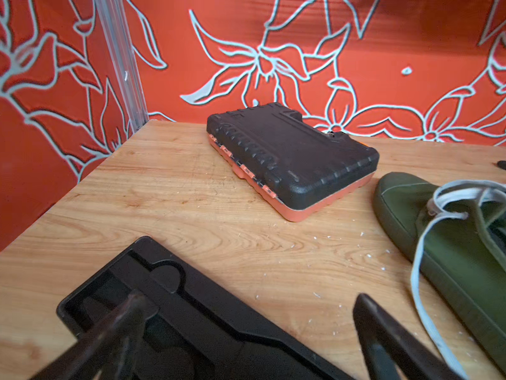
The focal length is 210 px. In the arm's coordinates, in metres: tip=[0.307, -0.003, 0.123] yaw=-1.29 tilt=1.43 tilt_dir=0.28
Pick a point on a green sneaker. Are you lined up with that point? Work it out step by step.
Green sneaker: pixel (479, 255)
Going straight down, the gripper lands at: (244, 374)
Error right in the image: about 0.209 m
Error up in the image: about 0.073 m
Image right, in the arm's axes = (cos(yaw), sin(yaw)) = (cos(-1.29), sin(-1.29)) = (0.277, -0.961)
Image up, in the arm's axes = (-sin(yaw), cos(yaw)) = (0.961, 0.277)
Move = error right * image right + error up * image up = 0.209 * (0.277, -0.961) + 0.073 * (0.961, 0.277) = (0.128, -0.181) m
Target = tip + move = (0.307, -0.003) + (0.128, -0.181) = (0.435, -0.184) m
Distance to move = sqrt(0.128^2 + (-0.181)^2) = 0.222 m
Lined up (within 0.02 m)? 0.222 >= 0.02, so no
